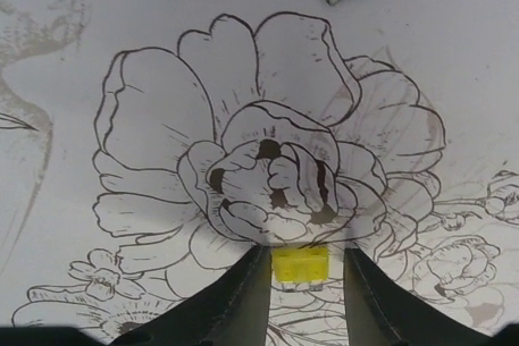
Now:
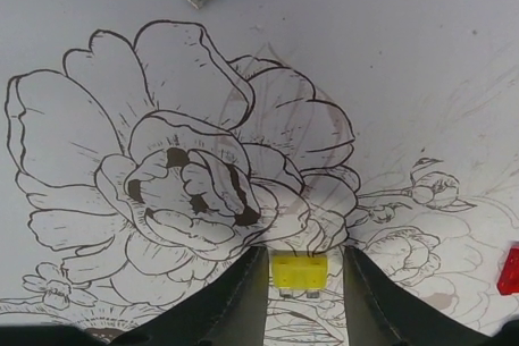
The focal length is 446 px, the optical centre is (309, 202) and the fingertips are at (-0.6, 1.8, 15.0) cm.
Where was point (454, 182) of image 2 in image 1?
out of view
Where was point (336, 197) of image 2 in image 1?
[414, 202]
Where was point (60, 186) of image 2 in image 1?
[139, 169]
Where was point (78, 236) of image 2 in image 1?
[143, 223]
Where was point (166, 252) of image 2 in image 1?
[232, 246]
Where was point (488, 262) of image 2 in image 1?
out of view
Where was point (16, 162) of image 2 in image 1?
[98, 140]
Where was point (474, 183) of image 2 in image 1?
out of view
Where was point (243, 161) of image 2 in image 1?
[334, 159]
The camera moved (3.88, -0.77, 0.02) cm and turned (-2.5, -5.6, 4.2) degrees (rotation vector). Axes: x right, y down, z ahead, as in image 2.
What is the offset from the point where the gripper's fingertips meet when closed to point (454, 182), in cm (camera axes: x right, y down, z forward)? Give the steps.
Match in image 1: out of view, so can't triangulate
Estimated depth ≈ 13.5 cm
Right of the camera = (x - centre x) * depth / focal length = (454 - 309) * 13.5 / 446 = 4.4 cm
Down from the camera = (y - centre y) * depth / focal length = (182 - 202) * 13.5 / 446 = -0.6 cm
Offset = (right, down, depth) - fingertips = (4.4, -0.6, 13.5) - (-0.6, 1.8, 15.0) = (5.0, -2.4, -1.5) cm
Between the fingers? no
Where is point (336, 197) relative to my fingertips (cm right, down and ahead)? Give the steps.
Match in image 1: (414, 202)
Lens distortion: small
Corrected for the turn = (414, 202) rotated by (2.5, 5.6, -4.2) degrees = (460, 173)
Disparity in x = 460 - 336 = 124 px
Pixels from centre = 460 - 309 = 151 px
Depth = (focal length * move right - pixels from centre * move ahead) / disparity = (446 * 3.88 - 151 * 0.02) / 124 = (1730.48 - 3.02) / 124 = 1727.46 / 124 = 13.9 cm
Right of the camera = (x - centre x) * depth / focal length = (336 - 309) * 13.9 / 446 = 0.8 cm
Down from the camera = (y - centre y) * depth / focal length = (197 - 202) * 13.9 / 446 = -0.2 cm
Offset = (right, down, depth) - fingertips = (0.8, -0.2, 13.9) - (-0.6, 1.8, 15.0) = (1.4, -2.0, -1.1) cm
Between the fingers? no
